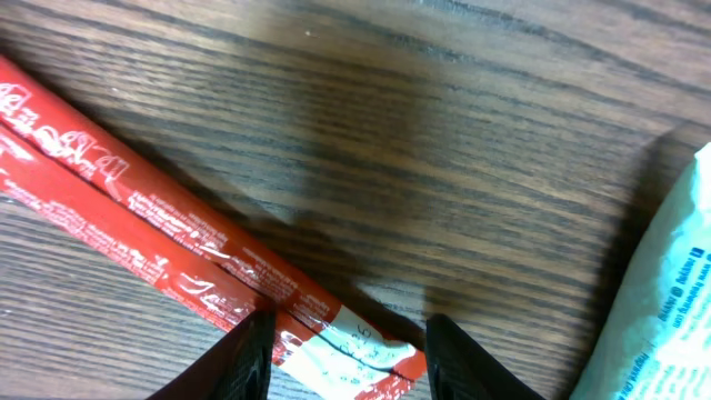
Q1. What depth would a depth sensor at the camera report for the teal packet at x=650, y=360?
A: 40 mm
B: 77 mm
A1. B

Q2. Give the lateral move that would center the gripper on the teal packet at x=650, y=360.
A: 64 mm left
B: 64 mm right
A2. B

